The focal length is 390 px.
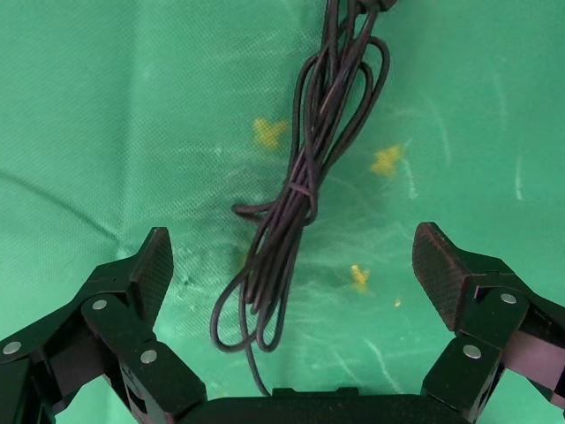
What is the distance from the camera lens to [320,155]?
158 millimetres

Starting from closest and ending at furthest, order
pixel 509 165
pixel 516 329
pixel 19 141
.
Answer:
pixel 516 329 < pixel 19 141 < pixel 509 165

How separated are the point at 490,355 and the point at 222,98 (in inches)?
4.82

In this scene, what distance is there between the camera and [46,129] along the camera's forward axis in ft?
0.465

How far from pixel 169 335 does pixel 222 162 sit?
84 millimetres

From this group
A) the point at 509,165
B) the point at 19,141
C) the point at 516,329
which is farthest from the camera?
the point at 509,165

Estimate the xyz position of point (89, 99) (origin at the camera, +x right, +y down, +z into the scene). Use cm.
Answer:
(-7.3, -4.2, 14.2)

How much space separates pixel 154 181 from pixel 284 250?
0.062 m

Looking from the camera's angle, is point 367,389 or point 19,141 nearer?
point 19,141

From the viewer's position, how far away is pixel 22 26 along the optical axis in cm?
13.1

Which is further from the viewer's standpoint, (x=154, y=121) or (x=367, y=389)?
(x=367, y=389)

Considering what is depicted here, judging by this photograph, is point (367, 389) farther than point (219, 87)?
Yes

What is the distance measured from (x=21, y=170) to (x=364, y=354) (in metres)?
0.178

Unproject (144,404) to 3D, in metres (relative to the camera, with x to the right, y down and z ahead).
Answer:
(-0.028, 0.039, 0.076)

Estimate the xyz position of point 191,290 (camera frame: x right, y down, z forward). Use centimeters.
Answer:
(-4.1, 3.5, 17.1)

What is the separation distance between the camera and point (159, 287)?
129 millimetres

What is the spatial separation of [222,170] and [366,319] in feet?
0.341

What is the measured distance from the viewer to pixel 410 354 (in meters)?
0.206

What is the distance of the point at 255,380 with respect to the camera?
0.188m

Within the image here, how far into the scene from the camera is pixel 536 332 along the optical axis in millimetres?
99

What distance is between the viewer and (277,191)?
0.544ft

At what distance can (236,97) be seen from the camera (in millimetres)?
152

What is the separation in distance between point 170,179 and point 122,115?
0.031 m
